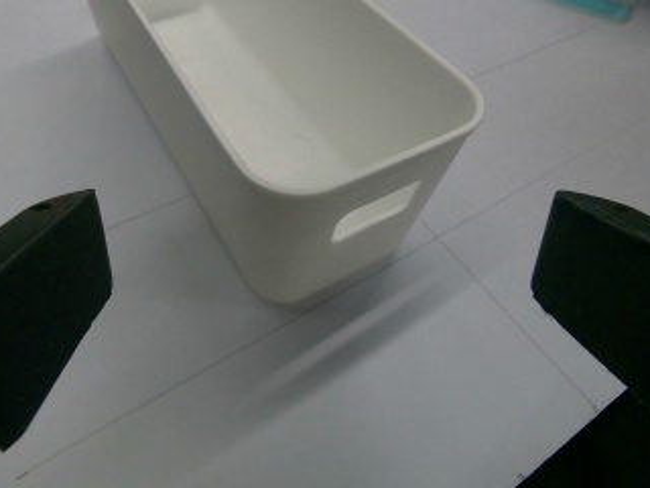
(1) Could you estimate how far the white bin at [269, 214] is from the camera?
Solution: About 5.6 inches.
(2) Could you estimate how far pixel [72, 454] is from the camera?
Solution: About 6.6 inches.
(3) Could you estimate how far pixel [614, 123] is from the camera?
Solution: About 12.6 inches.
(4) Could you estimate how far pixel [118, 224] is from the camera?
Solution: About 9.0 inches.
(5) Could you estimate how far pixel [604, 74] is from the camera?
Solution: About 13.9 inches.
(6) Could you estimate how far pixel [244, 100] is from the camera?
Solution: About 11.3 inches.
